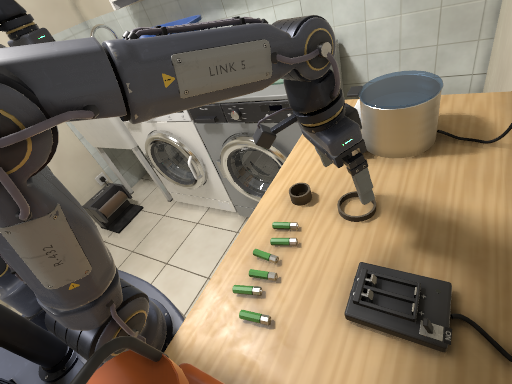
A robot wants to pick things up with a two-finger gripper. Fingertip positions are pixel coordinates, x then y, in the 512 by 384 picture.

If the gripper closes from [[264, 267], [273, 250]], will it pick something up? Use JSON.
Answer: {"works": true}

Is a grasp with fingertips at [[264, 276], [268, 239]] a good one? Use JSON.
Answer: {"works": false, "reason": "blocked"}

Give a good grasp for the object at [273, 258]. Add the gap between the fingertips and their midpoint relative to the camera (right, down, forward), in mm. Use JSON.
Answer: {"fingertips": [[261, 266], [270, 249]], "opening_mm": 36, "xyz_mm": [18, 118, 522]}

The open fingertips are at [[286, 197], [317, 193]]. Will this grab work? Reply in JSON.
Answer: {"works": true}

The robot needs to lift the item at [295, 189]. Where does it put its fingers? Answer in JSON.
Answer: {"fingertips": [[286, 200], [316, 192]]}

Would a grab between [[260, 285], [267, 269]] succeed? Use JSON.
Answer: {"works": true}

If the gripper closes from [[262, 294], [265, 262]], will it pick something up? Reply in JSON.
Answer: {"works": false, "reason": "blocked"}

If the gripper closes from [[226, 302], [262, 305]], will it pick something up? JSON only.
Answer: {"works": false, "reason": "misses"}

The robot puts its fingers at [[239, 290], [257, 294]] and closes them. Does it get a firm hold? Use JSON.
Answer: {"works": false, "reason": "too_narrow"}

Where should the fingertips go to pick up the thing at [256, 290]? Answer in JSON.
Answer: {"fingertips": [[245, 301], [250, 282]]}

